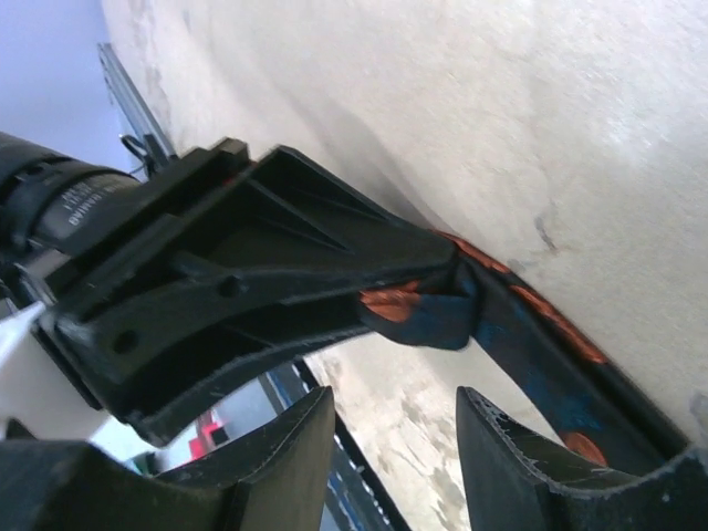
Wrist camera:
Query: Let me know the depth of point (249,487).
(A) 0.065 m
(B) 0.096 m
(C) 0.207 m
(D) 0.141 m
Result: A
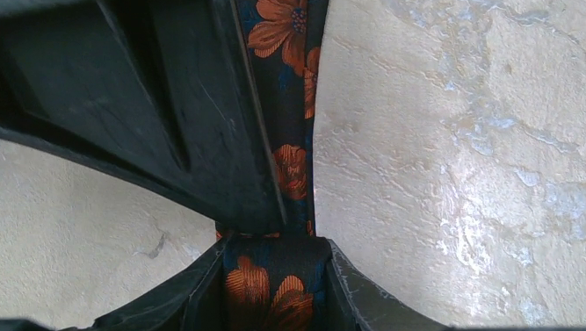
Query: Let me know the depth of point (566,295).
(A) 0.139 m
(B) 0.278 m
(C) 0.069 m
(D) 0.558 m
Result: A
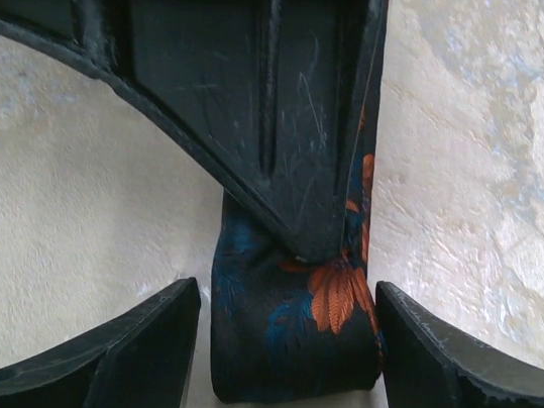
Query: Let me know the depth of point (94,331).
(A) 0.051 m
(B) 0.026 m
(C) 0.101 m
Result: C
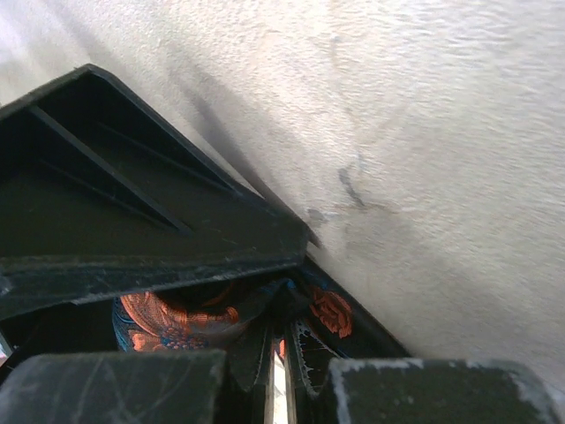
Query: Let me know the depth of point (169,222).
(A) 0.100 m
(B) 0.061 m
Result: A
